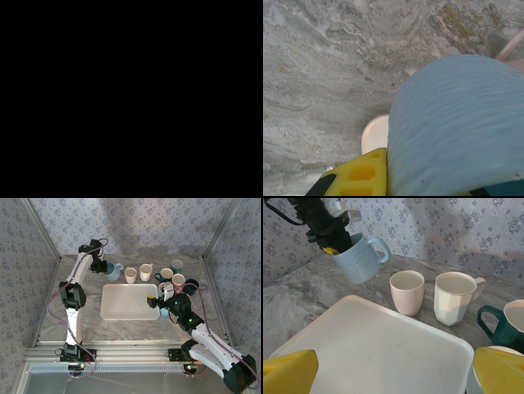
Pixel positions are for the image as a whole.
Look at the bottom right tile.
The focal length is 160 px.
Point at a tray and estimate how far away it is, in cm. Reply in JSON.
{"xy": [365, 353], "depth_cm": 34.9}
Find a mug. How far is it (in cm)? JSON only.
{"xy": [361, 259], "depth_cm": 35.4}
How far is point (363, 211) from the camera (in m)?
0.668
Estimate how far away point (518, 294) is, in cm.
44.5
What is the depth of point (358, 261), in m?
0.353
